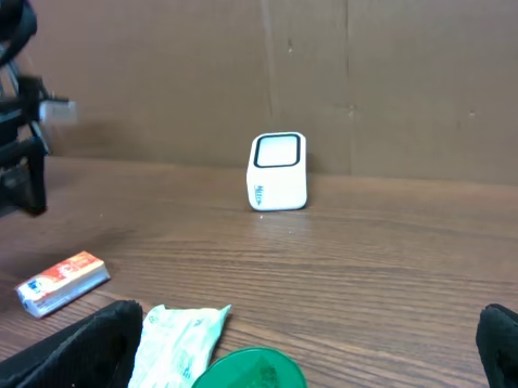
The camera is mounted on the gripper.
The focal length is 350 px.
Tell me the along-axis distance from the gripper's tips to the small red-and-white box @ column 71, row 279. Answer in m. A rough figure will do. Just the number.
0.23
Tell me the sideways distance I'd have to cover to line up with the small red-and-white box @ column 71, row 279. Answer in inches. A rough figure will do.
left: 10
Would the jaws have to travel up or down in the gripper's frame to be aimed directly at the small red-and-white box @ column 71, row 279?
down
